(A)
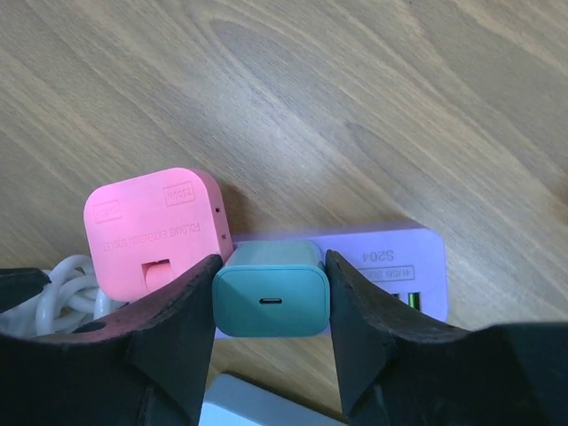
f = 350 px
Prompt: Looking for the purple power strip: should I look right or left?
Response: right

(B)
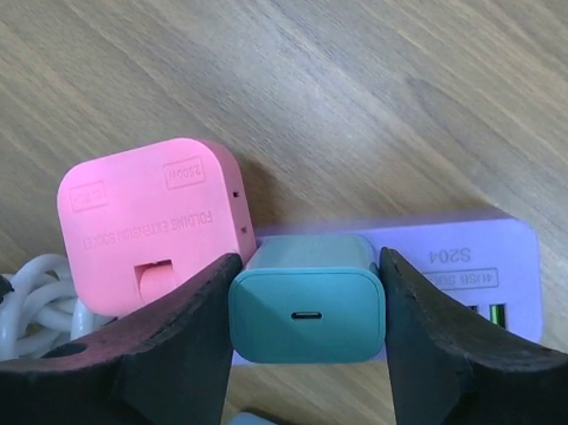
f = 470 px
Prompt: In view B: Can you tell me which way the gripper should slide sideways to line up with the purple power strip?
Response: right

